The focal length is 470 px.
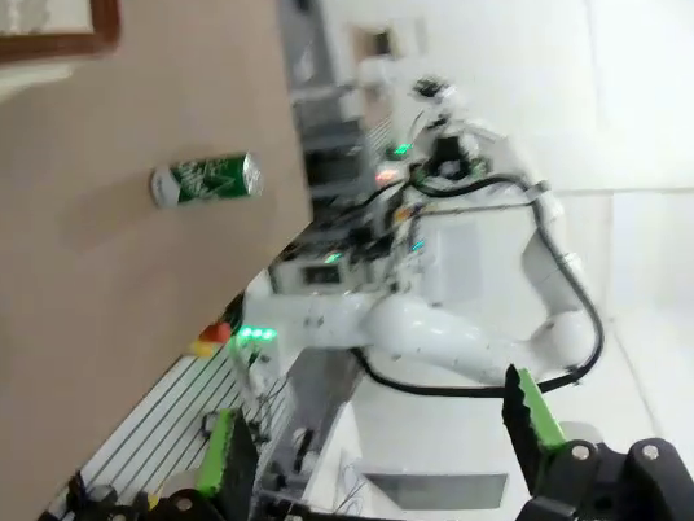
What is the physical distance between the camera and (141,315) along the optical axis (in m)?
0.507

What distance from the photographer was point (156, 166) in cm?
54.6

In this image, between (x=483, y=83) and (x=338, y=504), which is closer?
(x=338, y=504)

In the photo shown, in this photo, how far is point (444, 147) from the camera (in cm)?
87.1

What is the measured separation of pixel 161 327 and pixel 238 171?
0.213 meters

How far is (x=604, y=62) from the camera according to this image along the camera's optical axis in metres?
3.266

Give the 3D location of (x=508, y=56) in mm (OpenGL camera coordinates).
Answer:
(1335, 1706, -3510)

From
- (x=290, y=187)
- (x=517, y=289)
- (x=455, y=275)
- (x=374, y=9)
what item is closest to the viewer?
(x=290, y=187)

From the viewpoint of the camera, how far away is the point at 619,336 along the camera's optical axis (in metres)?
3.819

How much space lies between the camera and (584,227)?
396.9cm

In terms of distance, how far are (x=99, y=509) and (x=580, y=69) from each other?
413.2 centimetres

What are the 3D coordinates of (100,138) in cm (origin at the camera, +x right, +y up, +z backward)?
(-26.5, 13.4, -44.7)

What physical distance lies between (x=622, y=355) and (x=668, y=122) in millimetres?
2097

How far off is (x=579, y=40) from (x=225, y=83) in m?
3.631

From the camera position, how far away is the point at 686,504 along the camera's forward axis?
0.069 metres

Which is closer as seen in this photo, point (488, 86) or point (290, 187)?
point (290, 187)

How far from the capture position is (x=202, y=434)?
2.684ft

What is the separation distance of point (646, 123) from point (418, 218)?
2258mm

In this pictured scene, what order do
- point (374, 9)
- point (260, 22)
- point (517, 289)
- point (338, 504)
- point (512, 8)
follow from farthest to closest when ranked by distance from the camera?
1. point (517, 289)
2. point (374, 9)
3. point (512, 8)
4. point (338, 504)
5. point (260, 22)

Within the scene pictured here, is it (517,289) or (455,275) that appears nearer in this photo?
(455,275)

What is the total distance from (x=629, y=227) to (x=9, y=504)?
4602mm

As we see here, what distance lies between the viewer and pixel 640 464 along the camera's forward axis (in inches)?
3.20

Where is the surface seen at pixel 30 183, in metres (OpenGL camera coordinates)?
(-0.287, 0.073, -0.356)
